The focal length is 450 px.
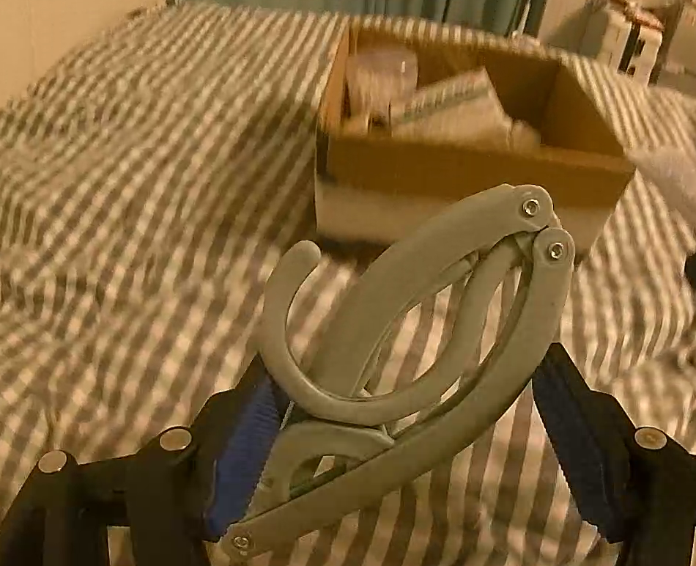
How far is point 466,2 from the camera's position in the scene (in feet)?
6.426

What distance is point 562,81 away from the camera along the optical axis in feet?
1.182

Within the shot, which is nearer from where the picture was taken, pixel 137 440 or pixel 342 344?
pixel 342 344

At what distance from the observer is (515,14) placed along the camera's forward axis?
1.871 metres

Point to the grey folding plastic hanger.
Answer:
[420, 356]

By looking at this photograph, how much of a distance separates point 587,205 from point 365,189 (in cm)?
15.5

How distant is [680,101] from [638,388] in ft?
1.745

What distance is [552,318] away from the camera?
0.102 m

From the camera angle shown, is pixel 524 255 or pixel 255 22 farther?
pixel 255 22

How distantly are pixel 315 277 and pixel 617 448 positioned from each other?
0.243m

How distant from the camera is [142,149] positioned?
38.1cm

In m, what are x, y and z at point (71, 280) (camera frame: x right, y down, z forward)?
(-0.214, 0.004, 0.301)

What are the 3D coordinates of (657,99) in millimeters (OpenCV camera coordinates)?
(455, -267, 513)

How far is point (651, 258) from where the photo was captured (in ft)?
1.094

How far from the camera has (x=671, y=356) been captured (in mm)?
269

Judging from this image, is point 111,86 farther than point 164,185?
Yes

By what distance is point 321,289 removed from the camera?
0.961 ft

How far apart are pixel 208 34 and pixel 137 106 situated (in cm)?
22.0
